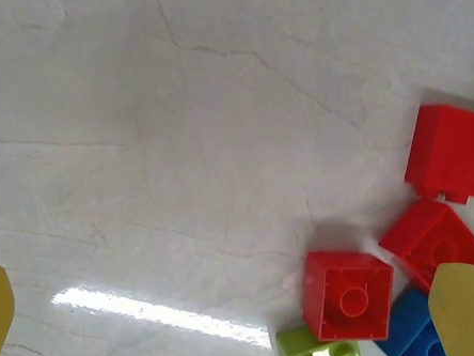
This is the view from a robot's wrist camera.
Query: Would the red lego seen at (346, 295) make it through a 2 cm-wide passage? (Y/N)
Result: N.
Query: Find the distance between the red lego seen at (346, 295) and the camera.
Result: 17.9 cm.
